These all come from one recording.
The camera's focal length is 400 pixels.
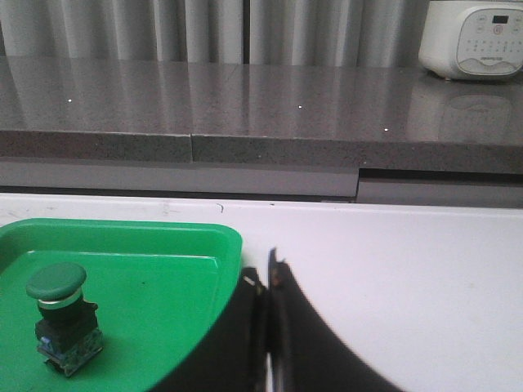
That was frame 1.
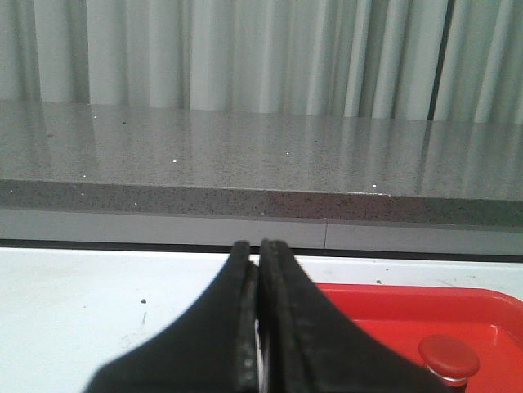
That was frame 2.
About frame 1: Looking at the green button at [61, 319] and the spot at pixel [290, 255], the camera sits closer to the green button at [61, 319].
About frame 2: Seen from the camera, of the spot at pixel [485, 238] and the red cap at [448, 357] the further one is the spot at pixel [485, 238].
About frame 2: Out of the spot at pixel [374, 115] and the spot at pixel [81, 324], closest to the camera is the spot at pixel [81, 324].
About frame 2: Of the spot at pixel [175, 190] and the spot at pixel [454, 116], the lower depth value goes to the spot at pixel [175, 190].
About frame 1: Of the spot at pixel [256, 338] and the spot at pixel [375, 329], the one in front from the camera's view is the spot at pixel [256, 338].
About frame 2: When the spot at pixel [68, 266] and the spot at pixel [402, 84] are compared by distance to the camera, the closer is the spot at pixel [68, 266].
